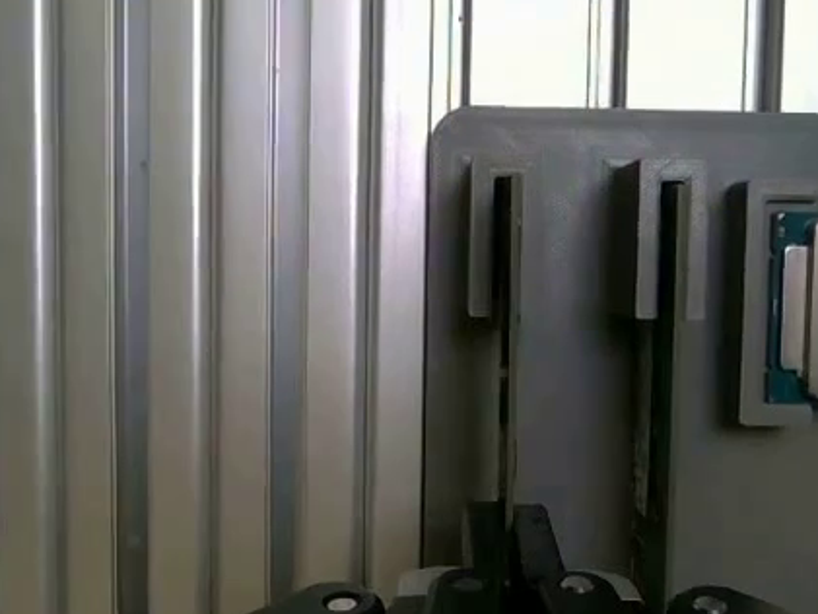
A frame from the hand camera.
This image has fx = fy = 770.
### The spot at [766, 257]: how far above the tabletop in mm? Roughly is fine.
19 mm.

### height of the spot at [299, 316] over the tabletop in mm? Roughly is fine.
0 mm.

